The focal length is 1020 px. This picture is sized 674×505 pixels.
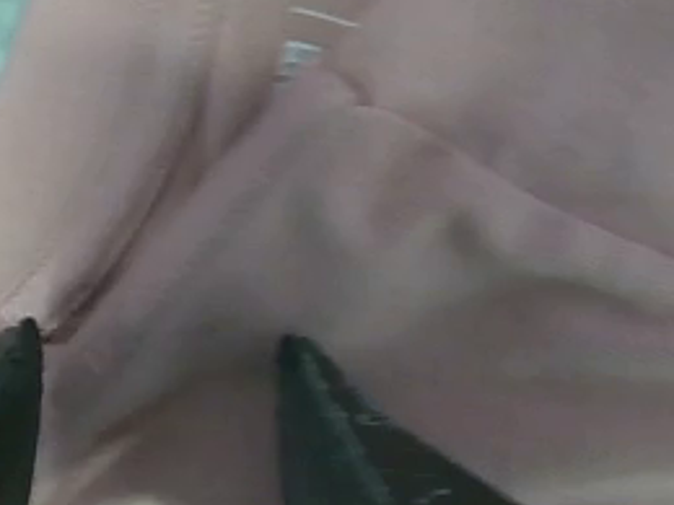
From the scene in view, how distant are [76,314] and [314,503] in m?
0.062

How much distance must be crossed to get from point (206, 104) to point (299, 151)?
0.015 meters

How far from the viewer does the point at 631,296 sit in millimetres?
146

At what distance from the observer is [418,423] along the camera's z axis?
158 millimetres

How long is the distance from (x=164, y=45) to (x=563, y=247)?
62mm

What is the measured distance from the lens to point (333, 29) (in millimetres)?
137

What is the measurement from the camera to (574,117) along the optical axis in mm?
138

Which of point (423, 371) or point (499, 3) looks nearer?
point (499, 3)

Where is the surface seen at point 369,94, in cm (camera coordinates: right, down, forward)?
(0.4, -2.2, 13.9)

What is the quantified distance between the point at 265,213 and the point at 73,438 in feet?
0.172

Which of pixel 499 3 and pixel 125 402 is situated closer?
pixel 499 3

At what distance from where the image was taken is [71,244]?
15.3 cm

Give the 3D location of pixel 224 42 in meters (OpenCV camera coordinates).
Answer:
(-0.016, -0.029, 0.139)

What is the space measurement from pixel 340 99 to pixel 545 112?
0.027 m

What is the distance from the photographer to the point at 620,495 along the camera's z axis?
0.161 m

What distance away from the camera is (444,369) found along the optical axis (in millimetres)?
155

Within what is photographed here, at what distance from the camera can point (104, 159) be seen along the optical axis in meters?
0.147

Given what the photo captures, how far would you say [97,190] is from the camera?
0.489 feet

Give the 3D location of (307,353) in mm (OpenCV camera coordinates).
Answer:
(-4, 13, 136)
